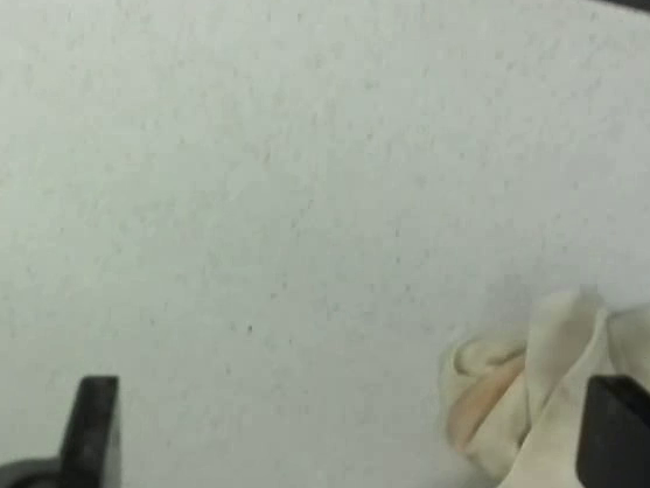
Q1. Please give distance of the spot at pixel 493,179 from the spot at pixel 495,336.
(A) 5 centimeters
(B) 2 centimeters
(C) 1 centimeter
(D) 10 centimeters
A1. D

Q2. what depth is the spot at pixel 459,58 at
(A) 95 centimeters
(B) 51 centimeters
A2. B

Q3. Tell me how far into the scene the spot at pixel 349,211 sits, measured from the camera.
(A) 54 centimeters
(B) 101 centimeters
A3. A

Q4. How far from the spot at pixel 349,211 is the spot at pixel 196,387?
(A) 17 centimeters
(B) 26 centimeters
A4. A

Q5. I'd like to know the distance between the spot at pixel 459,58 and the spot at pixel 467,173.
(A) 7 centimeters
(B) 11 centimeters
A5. A

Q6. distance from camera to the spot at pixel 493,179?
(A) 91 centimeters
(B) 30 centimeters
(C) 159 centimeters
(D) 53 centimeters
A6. D

